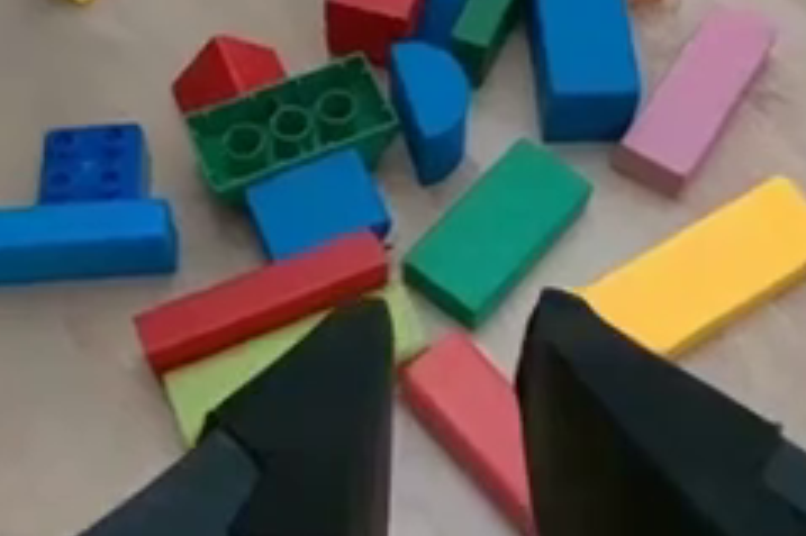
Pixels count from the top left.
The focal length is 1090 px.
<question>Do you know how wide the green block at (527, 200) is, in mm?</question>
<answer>30 mm</answer>
